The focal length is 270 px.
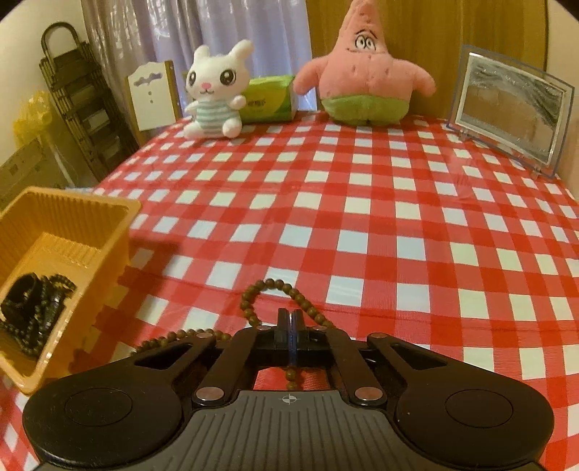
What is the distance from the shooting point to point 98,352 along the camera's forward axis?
0.189m

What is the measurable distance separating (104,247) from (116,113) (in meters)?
2.192

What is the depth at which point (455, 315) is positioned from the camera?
17.6 centimetres

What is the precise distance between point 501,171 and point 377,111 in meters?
0.222

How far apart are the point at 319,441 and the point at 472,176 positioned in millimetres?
382

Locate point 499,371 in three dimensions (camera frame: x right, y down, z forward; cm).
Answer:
(15.2, 8.7, 13.6)

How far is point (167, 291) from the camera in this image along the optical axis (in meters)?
0.233

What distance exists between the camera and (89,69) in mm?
1308

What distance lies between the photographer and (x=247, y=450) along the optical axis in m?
0.040

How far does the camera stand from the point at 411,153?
1.153ft

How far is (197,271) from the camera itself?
0.246 m

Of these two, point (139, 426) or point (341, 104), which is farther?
point (341, 104)

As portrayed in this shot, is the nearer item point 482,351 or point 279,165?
point 482,351

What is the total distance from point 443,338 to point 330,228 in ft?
0.479

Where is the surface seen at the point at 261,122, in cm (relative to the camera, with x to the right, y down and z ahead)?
(-5.4, -25.6, 49.7)

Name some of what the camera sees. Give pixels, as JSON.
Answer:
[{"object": "brown bead strand", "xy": [270, 286]}]

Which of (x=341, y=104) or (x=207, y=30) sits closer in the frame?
(x=341, y=104)

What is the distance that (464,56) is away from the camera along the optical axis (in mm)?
302
